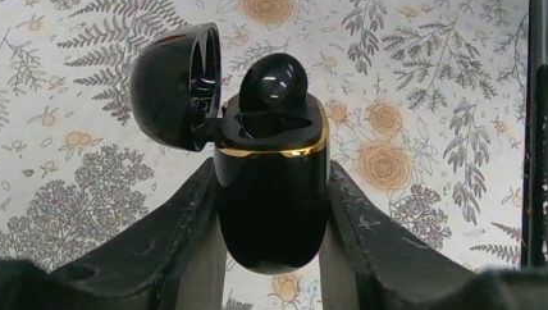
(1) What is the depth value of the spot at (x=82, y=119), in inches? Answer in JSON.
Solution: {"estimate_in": 15.5}
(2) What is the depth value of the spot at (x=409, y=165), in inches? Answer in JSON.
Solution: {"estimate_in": 16.3}
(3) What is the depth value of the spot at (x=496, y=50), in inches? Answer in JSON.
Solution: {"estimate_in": 18.9}
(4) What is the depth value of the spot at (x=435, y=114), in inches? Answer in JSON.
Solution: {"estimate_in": 17.3}
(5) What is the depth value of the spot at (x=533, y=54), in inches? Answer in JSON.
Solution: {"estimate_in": 19.5}
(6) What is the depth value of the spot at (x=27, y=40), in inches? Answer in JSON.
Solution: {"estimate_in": 16.4}
